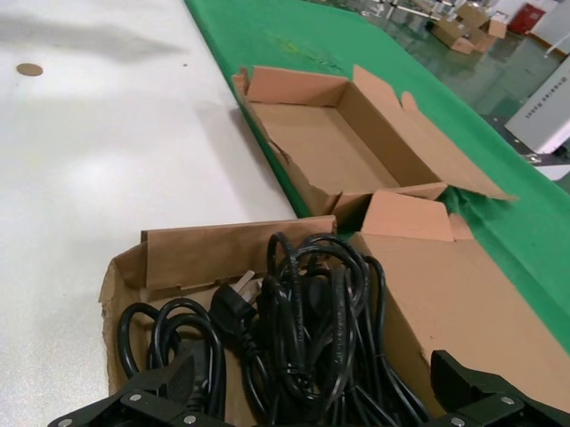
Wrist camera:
Compute the depth of the surface at [410, 41] in camera coordinates. In m, please. Digits only.
=> 3.975
Find a carton and give the pixel.
=> [232, 250]
So is the surface at [57, 128] further from the camera than 0.2 m, would you say?
=> Yes.
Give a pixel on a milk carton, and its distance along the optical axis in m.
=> Not in this picture.
